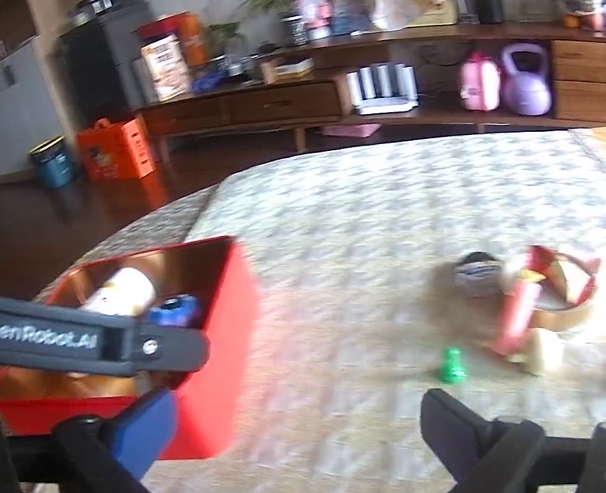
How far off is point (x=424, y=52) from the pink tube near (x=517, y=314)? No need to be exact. 1.85 meters.
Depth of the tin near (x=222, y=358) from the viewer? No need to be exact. 0.31 meters.
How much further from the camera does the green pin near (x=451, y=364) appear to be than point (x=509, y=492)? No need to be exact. 0.22 meters.
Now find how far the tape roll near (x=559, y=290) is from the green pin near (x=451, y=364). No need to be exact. 0.10 meters.
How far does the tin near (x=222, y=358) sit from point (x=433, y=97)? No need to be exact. 1.79 meters.
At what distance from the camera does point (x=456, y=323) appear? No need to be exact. 0.33 meters.
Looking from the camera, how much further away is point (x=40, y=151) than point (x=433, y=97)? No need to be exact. 0.74 meters.
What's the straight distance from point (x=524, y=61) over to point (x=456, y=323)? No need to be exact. 1.51 meters.
